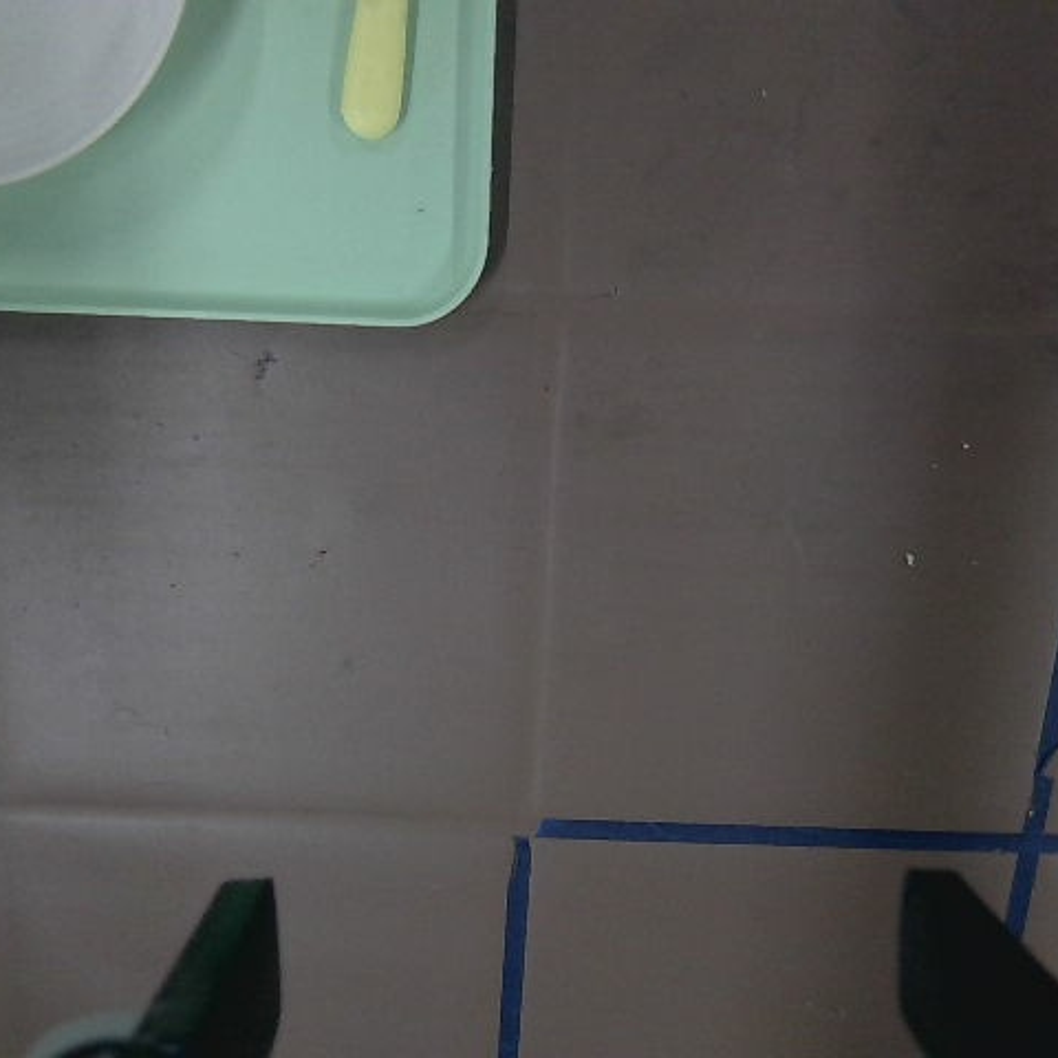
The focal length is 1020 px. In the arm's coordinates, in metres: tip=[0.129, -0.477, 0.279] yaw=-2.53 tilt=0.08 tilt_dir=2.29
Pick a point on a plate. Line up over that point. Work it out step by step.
Plate: pixel (29, 78)
Going straight down, the gripper lands at: (534, 545)
Error right in the image ≈ -0.188 m
Error up in the image ≈ 0.189 m
Image right, in the arm's axes = (cos(yaw), sin(yaw)) = (cos(-2.53), sin(-2.53)) = (-0.819, -0.574)
Image up, in the arm's axes = (-sin(yaw), cos(yaw)) = (0.574, -0.819)
Move = error right × image right + error up × image up = -0.188 × (-0.819, -0.574) + 0.189 × (0.574, -0.819) = (0.262, -0.047) m
Goal = tip + move = (0.129, -0.477) + (0.262, -0.047) = (0.391, -0.524) m
Length of the move = √(0.262² + (-0.047)²) = 0.266 m
Lined up before the move (within 0.02 m)? 0.266 ≥ 0.02, so no
